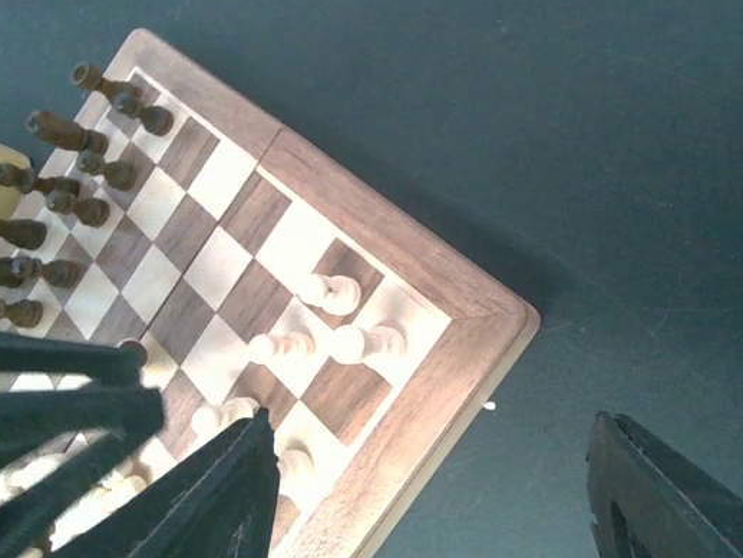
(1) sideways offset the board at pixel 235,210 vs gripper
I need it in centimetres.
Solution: 8.9 cm to the left.
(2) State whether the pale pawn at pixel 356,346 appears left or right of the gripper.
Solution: Left.
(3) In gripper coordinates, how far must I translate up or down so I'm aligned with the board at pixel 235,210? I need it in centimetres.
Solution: 2.5 cm down.
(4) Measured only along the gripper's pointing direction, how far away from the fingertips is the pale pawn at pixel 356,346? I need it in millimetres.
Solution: 82 mm.
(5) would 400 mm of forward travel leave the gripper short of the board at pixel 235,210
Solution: Nope.
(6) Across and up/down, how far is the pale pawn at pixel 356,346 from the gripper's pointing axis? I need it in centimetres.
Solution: 2.4 cm to the left; 3.8 cm down.
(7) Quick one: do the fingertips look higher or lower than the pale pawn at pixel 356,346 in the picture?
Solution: Lower.
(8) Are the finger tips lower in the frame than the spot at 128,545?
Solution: Nope.
